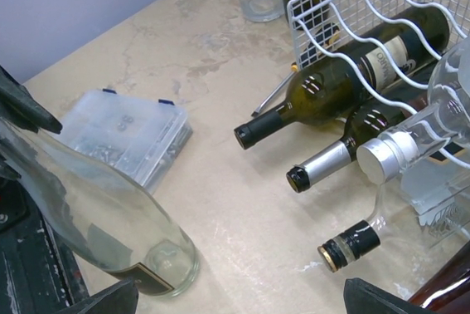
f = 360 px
Splitting the image down the middle, would the left piece hold less or more of the dark bottle at (377, 116) than the right piece?
=> less
If the image were mistakenly rotated a full 360 degrees, which side of centre would the wine bottle at (326, 90) land on, left or right?
=> right
